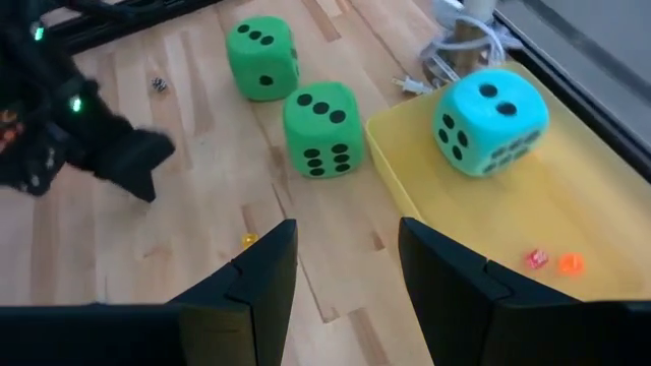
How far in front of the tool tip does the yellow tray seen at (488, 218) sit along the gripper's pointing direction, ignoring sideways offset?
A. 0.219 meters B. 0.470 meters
A

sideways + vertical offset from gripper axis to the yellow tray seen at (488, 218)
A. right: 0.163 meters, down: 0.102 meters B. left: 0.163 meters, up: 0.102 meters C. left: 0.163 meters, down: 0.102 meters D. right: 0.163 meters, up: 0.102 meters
A

